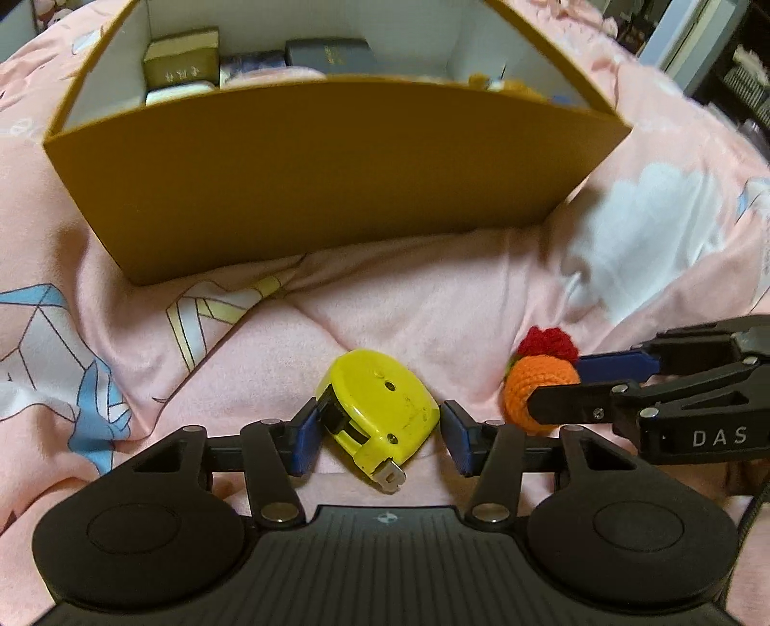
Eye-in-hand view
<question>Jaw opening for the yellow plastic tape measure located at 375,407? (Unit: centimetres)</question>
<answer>4.7</answer>
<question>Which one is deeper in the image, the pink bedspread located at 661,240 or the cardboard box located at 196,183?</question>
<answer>pink bedspread</answer>
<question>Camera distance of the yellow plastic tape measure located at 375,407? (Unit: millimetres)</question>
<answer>136</answer>
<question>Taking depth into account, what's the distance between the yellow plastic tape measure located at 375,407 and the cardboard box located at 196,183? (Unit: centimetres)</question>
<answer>11.8</answer>
